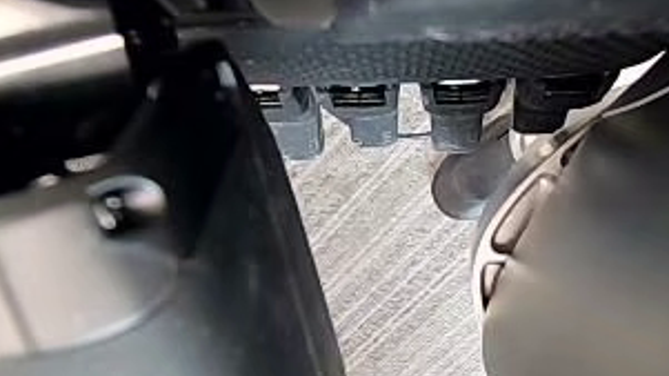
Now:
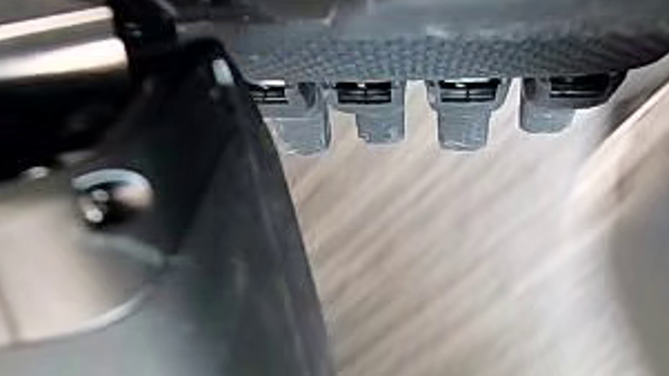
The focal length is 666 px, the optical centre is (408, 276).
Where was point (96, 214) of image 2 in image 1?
on the gripper
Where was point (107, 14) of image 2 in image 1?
on the gripper
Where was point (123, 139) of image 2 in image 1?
on the gripper
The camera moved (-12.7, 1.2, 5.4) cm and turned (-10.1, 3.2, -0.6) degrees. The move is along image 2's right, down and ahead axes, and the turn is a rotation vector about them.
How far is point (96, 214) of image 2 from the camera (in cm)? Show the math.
Same point in image 1: it moves with the camera, so can't triangulate
Depth by eye ≈ 4.4 cm
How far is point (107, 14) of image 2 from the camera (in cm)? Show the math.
Same point in image 1: it moves with the camera, so can't triangulate
Depth by eye ≈ 4.9 cm
